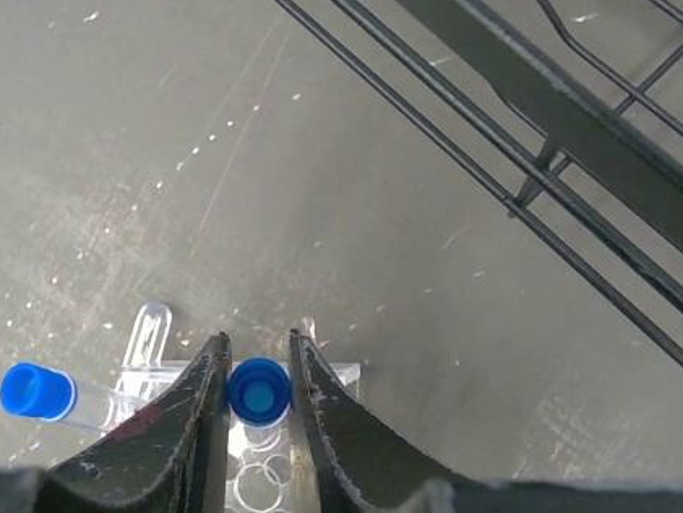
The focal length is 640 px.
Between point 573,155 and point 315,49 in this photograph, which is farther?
point 315,49

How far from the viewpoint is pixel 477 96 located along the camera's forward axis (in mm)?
230

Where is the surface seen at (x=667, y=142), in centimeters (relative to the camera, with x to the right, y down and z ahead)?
(10.6, -3.7, 21.8)

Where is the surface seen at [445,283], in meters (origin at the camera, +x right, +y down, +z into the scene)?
(0.035, 0.009, 0.224)

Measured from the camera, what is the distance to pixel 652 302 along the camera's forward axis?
213mm

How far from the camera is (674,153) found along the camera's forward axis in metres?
0.22

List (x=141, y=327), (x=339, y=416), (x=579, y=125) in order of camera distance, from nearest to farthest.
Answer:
(x=579, y=125) → (x=339, y=416) → (x=141, y=327)

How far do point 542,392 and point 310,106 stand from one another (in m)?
0.13

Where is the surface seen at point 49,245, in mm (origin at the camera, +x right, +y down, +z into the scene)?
(-120, -4, 250)

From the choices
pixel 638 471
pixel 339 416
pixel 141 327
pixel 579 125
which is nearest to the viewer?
pixel 579 125

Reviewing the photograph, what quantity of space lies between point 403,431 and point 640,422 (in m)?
0.07

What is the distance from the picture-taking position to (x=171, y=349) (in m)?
0.24

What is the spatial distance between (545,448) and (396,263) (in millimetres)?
78

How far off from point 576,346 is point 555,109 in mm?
158

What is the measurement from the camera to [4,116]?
26.1cm

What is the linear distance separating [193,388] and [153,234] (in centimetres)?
15.0

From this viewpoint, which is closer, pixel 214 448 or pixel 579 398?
pixel 214 448

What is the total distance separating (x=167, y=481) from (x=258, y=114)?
19.2cm

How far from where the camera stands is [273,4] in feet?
0.81

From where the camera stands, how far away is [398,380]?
223mm

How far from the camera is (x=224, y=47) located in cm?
24.7

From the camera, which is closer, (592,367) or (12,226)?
(592,367)

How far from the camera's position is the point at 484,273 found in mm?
223
